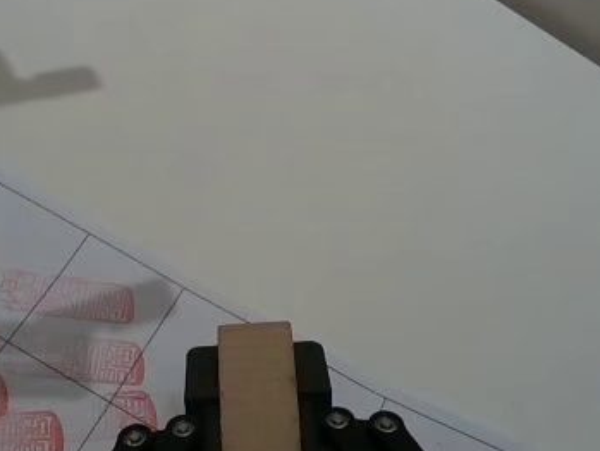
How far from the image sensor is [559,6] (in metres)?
0.292

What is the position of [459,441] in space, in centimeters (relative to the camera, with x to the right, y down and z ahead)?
(4.2, 5.8, 18.8)

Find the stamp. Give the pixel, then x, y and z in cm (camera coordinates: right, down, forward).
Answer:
(257,413), at (-1.0, 4.1, 14.9)

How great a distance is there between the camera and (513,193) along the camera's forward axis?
231 millimetres

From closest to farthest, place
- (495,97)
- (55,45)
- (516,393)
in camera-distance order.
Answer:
(516,393)
(55,45)
(495,97)

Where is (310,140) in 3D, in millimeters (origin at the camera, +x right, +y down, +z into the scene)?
(3, -28, 224)

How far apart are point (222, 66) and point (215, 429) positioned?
0.129 m

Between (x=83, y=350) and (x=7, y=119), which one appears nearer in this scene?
(x=83, y=350)

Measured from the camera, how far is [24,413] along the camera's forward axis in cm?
16.4

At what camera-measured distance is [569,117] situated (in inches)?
9.96

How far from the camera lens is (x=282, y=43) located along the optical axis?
240mm

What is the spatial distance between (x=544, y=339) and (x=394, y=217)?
0.056m

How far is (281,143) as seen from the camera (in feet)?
0.724

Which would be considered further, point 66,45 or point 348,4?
point 348,4

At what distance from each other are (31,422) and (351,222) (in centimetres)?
10.8

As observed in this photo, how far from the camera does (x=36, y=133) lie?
0.203 meters

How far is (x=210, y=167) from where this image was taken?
21.1 centimetres

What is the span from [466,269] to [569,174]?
58 mm
